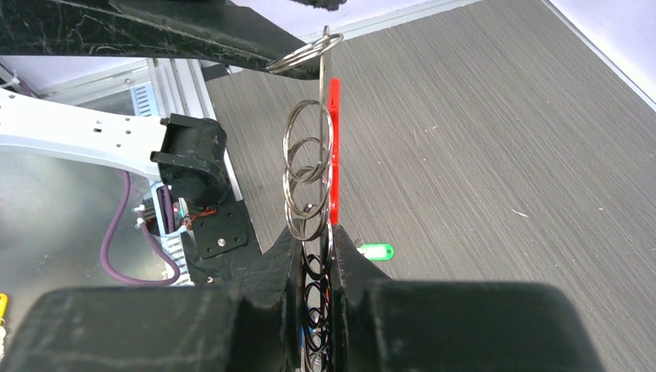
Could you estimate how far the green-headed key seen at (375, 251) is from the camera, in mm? 466mm
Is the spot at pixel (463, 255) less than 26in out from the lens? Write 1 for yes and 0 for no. 1
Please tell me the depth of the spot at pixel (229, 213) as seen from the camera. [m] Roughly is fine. 0.48m
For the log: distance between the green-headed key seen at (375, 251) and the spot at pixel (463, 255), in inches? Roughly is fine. 5in
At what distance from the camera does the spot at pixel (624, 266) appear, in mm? 461mm
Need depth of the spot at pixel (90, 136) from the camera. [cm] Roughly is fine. 35cm
